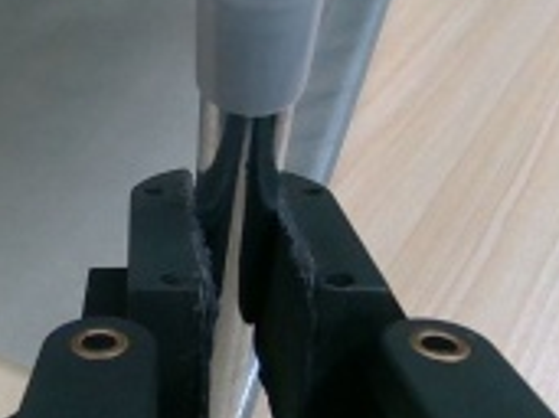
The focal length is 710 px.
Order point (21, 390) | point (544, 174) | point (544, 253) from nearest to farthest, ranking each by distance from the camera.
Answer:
1. point (21, 390)
2. point (544, 253)
3. point (544, 174)

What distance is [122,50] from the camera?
0.32 m

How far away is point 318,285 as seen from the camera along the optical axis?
7.9 cm

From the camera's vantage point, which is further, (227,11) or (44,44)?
(44,44)

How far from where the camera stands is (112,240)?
0.26 m

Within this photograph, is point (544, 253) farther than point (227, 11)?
Yes

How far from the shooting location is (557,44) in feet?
1.18

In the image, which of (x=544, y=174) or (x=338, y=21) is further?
(x=338, y=21)

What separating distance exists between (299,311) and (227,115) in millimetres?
24

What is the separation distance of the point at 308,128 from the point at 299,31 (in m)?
0.23

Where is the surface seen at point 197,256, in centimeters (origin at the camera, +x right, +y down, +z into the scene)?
(-1.0, 0.6, 8.5)

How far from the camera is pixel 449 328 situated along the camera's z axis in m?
0.08

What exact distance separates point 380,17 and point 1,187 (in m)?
0.20

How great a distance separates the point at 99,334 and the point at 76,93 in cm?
25.0

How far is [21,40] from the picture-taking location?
319 millimetres

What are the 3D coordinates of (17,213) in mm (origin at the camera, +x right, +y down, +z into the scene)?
(-101, 2, 262)

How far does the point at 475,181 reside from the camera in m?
0.30

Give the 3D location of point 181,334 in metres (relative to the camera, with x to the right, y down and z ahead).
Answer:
(-0.011, 0.014, 0.079)

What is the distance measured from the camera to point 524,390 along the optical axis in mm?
69

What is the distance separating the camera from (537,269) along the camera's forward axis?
0.920ft

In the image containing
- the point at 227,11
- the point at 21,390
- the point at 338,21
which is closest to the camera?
the point at 227,11

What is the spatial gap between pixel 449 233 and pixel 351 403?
0.21 metres
